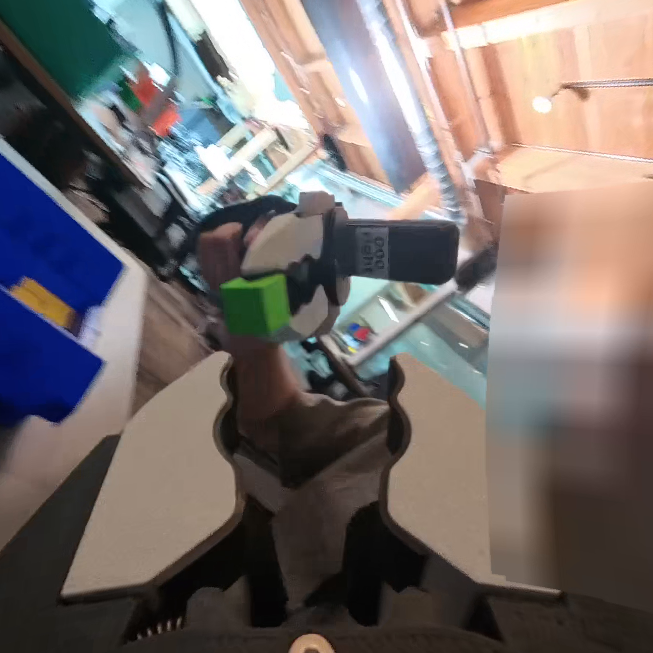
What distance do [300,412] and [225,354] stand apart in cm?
36.5

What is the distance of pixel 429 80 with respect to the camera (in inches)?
155.97

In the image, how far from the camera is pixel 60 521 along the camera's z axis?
0.065m

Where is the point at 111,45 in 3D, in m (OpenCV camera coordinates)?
(-0.802, -0.996, 1.621)

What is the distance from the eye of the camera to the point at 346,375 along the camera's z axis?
2785 millimetres

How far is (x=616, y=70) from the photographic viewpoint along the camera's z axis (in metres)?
3.025

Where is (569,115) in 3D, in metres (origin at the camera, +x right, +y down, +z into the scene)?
(1.910, -1.611, 3.573)

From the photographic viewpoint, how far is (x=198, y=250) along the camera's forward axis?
31.9cm

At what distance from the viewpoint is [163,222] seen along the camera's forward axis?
1937 mm

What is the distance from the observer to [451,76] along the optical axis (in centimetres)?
420.9

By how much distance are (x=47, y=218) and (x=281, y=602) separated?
0.440 meters

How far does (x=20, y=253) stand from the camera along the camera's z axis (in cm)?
41.0

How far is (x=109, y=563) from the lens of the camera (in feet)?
0.190

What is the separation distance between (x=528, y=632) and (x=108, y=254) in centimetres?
49.2

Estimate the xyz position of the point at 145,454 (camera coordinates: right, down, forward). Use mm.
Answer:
(-39, 28, 81)
